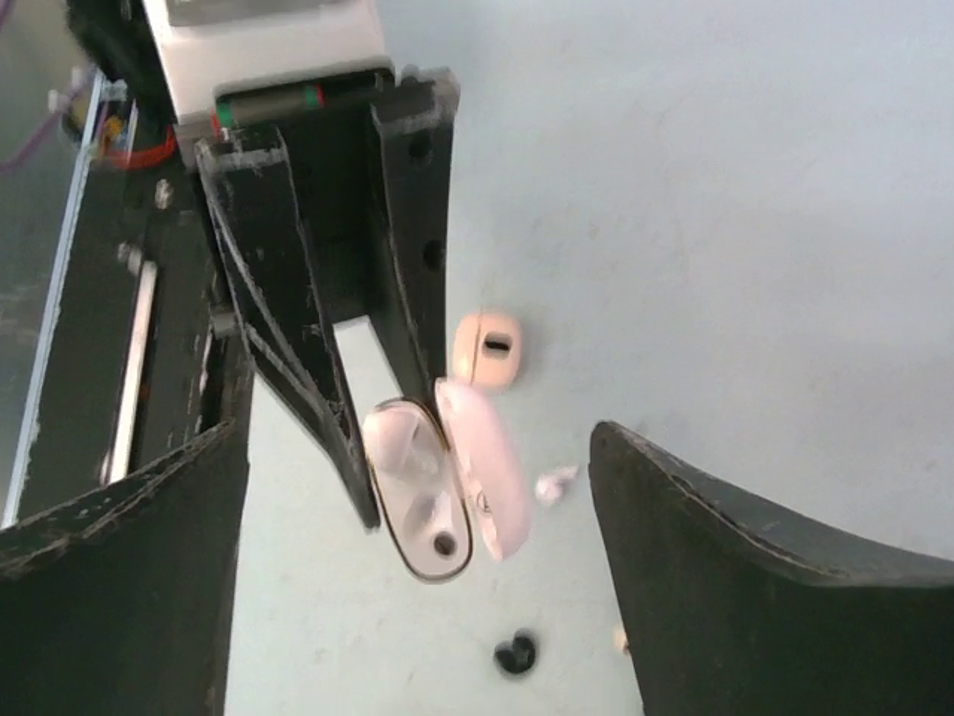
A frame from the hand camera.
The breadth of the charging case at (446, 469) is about 4 centimeters.
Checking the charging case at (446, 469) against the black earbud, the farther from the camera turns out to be the black earbud.
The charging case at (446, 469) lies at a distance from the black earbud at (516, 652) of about 26 centimeters.
